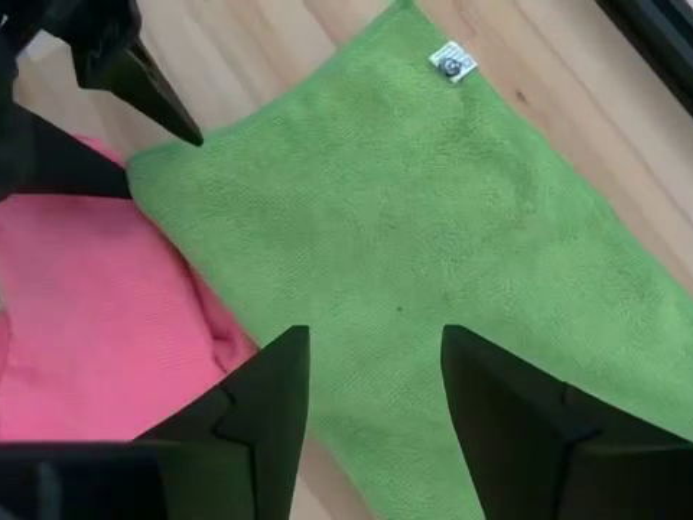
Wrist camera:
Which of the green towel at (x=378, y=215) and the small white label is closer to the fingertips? green towel
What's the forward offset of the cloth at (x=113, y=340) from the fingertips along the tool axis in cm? 10.6
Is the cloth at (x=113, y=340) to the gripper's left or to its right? left
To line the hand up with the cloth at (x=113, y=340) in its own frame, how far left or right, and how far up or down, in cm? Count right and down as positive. [-12.1, 6.1]
